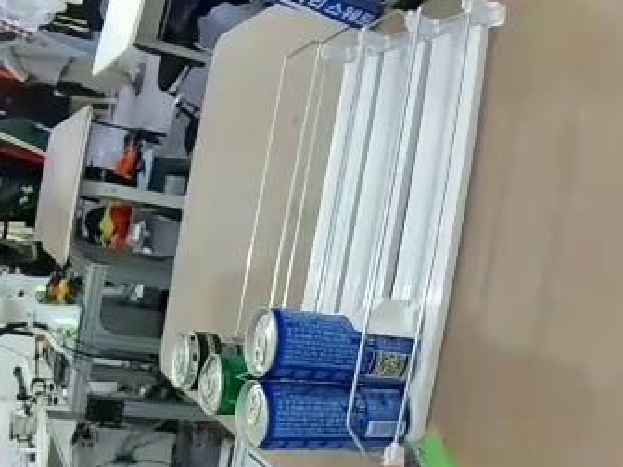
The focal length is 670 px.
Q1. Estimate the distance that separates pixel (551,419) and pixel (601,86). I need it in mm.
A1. 227 mm

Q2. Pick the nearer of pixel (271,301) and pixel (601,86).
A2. pixel (601,86)

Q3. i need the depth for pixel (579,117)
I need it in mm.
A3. 440 mm

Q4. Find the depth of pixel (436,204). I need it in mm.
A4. 552 mm

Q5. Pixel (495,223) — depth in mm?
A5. 496 mm

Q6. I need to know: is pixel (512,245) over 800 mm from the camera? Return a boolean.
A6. false

